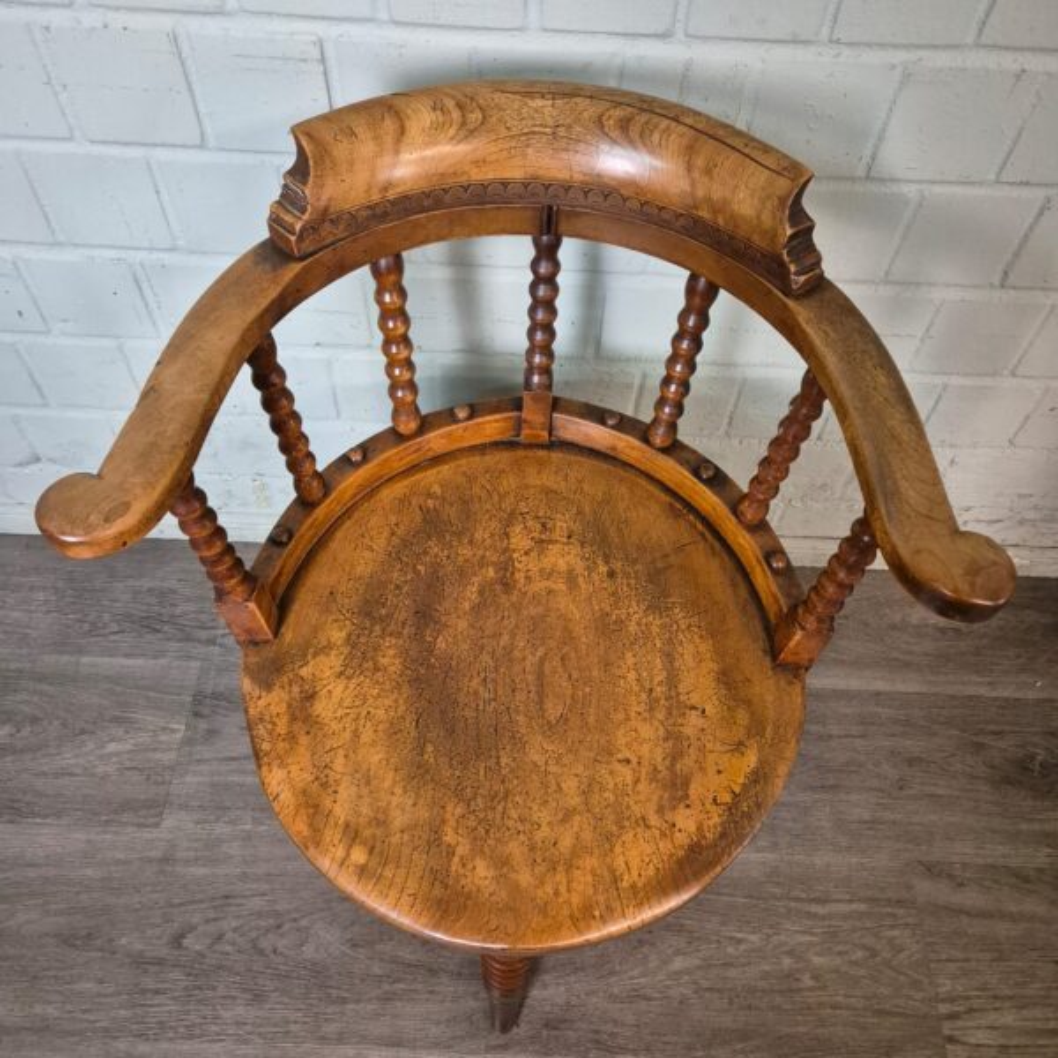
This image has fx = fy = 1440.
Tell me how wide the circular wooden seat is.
39.6 cm

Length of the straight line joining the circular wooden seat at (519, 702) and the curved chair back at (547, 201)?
35.9 cm

